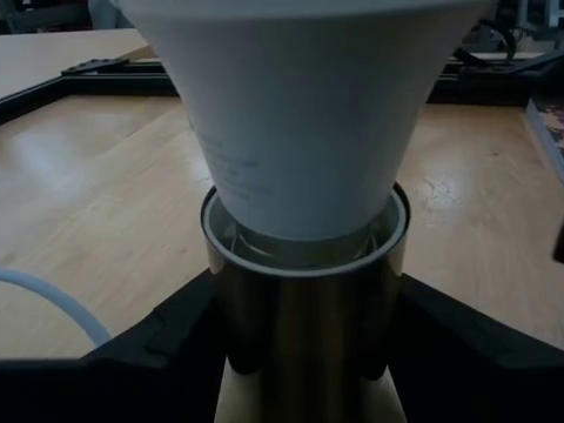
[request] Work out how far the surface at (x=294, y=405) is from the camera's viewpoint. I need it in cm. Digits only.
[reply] 9
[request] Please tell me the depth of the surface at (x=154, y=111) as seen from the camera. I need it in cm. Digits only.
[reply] 37
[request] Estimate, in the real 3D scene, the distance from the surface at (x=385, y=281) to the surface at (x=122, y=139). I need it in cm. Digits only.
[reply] 29
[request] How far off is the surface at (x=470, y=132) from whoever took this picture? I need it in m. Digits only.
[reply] 0.27
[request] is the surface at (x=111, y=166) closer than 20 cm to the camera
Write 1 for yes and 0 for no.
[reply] 0
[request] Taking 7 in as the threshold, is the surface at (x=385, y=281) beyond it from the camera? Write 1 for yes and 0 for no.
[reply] 0
